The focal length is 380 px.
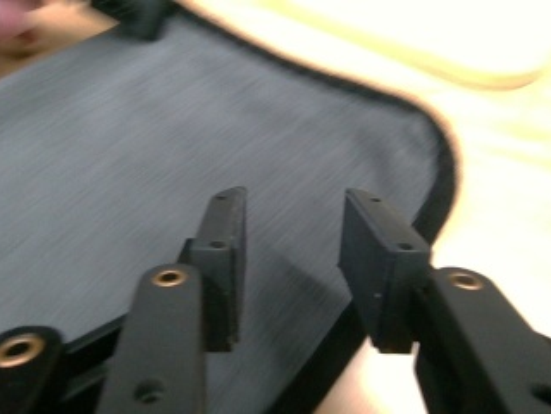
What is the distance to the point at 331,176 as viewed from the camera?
0.521 feet

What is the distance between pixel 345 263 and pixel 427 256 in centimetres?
3.1

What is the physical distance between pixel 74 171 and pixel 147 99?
0.052m

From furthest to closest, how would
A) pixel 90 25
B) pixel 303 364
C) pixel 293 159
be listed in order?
pixel 90 25
pixel 293 159
pixel 303 364

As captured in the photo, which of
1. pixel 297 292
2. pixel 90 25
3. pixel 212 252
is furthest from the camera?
pixel 90 25

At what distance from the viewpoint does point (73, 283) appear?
0.421 ft

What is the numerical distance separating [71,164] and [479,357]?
0.537 ft

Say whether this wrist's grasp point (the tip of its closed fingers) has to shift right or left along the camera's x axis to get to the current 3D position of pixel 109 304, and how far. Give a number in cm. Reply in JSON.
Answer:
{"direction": "left", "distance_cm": 5.5}

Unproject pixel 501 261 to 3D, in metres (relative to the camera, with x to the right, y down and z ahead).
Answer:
(0.083, 0.020, 0.138)

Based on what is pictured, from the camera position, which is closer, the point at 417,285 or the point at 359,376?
the point at 417,285

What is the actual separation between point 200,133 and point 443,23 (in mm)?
149

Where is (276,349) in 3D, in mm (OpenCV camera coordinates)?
(0, 39, 103)

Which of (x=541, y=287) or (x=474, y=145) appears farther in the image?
(x=474, y=145)

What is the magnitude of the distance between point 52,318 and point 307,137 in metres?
0.121

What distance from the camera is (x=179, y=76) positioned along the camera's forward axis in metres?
0.194

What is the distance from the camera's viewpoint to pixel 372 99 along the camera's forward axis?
18.7cm

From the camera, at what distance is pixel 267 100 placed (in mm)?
185

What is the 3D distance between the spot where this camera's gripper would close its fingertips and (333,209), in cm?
4.1

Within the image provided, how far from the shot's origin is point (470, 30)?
0.205m

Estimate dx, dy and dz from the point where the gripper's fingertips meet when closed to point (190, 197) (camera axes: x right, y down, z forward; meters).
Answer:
(-0.040, -0.010, 0.038)

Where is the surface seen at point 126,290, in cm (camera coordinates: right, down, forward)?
(-4.7, 2.6, 11.5)

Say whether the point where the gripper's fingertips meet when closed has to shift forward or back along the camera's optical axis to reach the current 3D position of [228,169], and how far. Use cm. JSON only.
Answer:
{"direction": "forward", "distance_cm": 4.7}

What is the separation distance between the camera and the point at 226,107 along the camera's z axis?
7.17 inches

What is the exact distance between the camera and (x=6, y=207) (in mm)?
146

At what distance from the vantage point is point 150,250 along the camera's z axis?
0.444 ft

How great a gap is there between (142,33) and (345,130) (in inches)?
4.88

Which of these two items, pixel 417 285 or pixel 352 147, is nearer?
pixel 417 285
